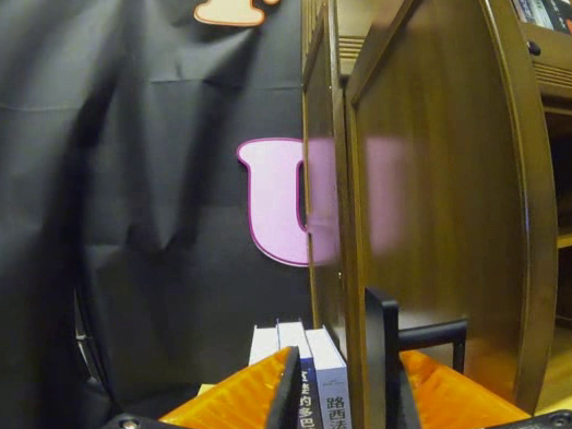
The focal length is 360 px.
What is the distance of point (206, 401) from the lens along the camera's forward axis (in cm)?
10.0

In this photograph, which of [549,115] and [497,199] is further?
[549,115]

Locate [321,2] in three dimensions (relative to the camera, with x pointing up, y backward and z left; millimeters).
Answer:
(312, -376, -36)

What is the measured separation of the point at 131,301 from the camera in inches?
21.97

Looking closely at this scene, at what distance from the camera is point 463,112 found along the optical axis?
16.9 cm

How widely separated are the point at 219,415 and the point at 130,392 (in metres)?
0.602

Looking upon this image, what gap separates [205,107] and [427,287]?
605 millimetres

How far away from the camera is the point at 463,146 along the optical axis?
0.570 feet

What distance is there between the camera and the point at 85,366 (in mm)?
481

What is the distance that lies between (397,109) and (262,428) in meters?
0.253

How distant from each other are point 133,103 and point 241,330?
0.557 metres

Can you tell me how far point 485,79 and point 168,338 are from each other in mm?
700

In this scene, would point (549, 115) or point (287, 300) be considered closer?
point (549, 115)

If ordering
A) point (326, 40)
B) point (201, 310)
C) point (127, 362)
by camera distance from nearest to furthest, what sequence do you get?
point (326, 40), point (127, 362), point (201, 310)

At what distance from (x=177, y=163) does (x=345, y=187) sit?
41.8cm

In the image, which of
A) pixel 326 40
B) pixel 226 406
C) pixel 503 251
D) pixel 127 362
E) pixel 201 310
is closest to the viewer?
pixel 226 406

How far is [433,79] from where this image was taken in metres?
0.194

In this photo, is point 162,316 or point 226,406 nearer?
point 226,406

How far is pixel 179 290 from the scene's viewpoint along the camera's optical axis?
670mm

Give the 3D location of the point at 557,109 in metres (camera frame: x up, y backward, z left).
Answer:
(0.161, -0.354, -0.372)

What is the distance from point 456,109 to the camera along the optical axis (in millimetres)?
175

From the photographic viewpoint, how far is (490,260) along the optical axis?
153mm

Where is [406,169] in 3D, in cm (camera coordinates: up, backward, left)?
(3.7, -24.6, -8.9)
